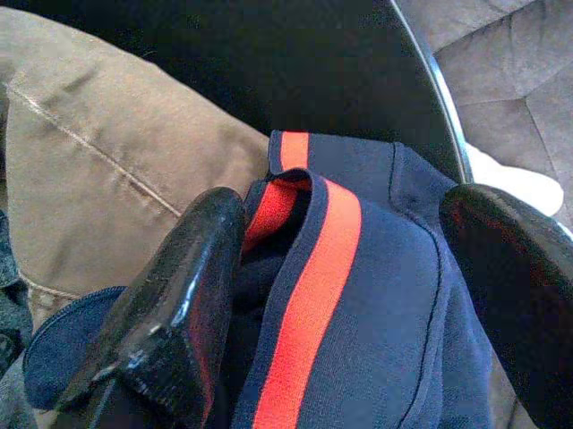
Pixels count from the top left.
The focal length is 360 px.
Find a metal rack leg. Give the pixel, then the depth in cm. I'd need a view that shows the metal rack leg, and this one doesn't.
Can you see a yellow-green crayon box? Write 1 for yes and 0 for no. 0
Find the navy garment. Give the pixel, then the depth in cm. 376,295, 11.4 centimeters
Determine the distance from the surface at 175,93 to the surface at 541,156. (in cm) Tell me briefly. roughly 72.2 centimeters
